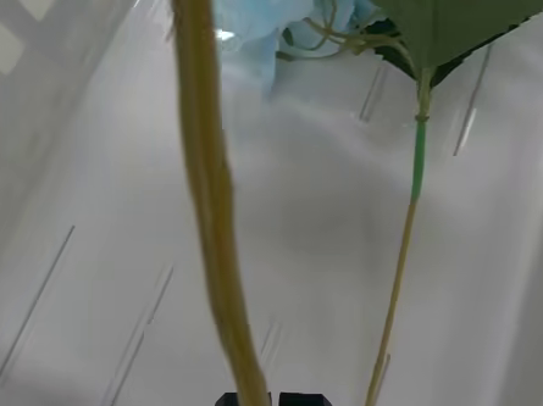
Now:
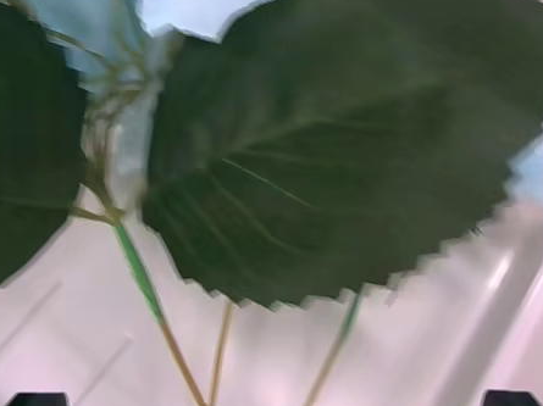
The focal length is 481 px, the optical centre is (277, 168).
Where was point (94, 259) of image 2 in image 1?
[102, 195]
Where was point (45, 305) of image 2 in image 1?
[62, 261]
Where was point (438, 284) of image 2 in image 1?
[506, 118]
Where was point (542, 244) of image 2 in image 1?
out of view
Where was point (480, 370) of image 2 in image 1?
out of view
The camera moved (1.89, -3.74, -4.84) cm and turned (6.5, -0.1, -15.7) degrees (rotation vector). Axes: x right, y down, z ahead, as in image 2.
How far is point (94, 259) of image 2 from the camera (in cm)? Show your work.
In image 1: (102, 195)
Lens distortion: small
Without the rotation = (102, 195) rotated by (-6.5, 0.1, 15.7) degrees = (93, 201)
Shift in y = 201 - 259 = -58 px
Pixels from centre = 201 - 168 = 33 px
Depth = (focal length * move down - pixels from centre * move ahead) / shift = (481 * (-3.74) - 33 * (-4.84)) / (-58) = (-1798.94 - (-159.72)) / (-58) = -1639.22 / (-58) = 28.3 cm
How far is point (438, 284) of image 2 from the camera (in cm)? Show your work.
In image 1: (506, 118)
Lens distortion: small
Without the rotation = (506, 118) rotated by (-6.5, 0.1, 15.7) degrees = (505, 236)
Shift in x = 505 - 438 = 67 px
Pixels from centre = 505 - 277 = 228 px
Depth = (focal length * move right - pixels from centre * move ahead) / shift = (481 * 1.89 - 228 * (-4.84)) / 67 = (909.09 - (-1103.52)) / 67 = 2012.61 / 67 = 30.0 cm
